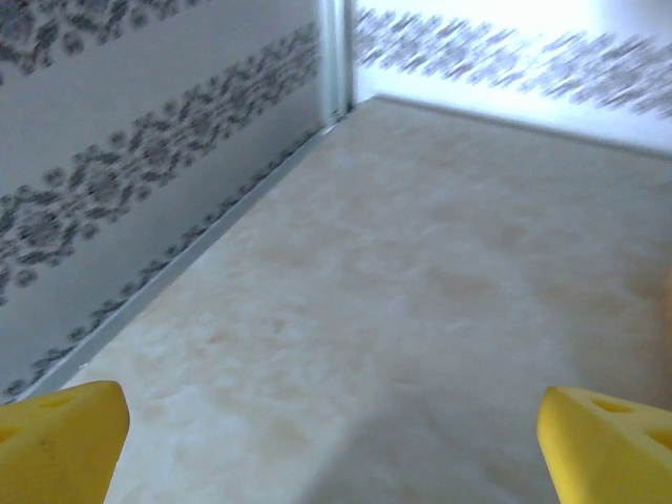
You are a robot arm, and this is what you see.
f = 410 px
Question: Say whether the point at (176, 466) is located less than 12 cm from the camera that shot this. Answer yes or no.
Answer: No.

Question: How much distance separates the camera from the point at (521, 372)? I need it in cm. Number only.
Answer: 28.0

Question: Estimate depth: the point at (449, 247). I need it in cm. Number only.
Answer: 36.6

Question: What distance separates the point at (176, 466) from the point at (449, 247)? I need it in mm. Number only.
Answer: 268

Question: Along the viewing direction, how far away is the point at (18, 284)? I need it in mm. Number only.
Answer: 309

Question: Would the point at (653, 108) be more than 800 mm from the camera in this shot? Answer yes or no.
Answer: No.

